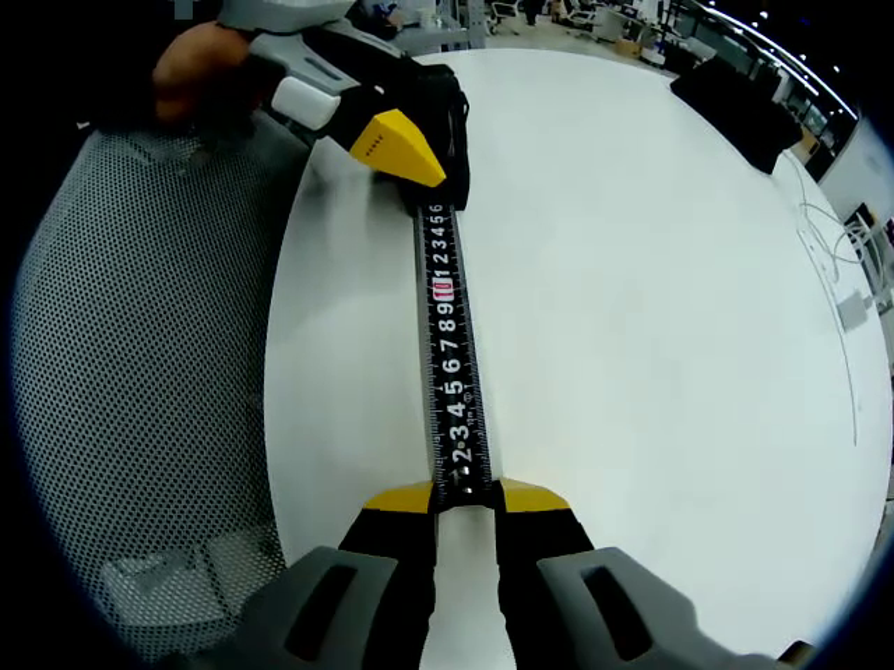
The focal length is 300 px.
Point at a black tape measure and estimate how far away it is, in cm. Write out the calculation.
Position in the image: (454, 408)
Edge pixels: (424, 358), (474, 355)
Apparent size = sqrt((474 - 424)^2 + (358 - 355)^2) = 50 px
True size ≈ 2.2 cm
Depth = focal length * true size / apparent size = 300 * 2.2 / 50 = 13.2 cm
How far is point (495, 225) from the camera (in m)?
0.171
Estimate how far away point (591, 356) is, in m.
0.140
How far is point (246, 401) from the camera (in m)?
0.155
